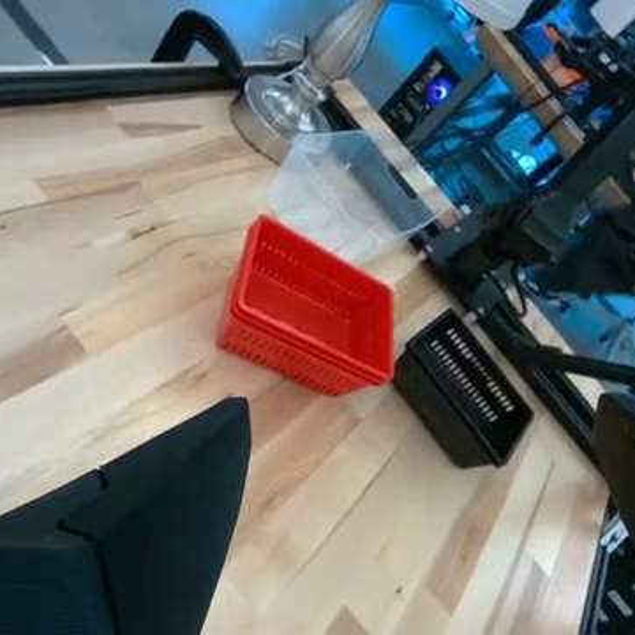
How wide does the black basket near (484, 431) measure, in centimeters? 15.6 centimeters
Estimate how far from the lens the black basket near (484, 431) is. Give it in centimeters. 61.7 centimeters
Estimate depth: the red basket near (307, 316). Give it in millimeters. 571 millimeters
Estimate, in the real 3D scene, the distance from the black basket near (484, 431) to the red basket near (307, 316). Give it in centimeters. 22.7 centimeters
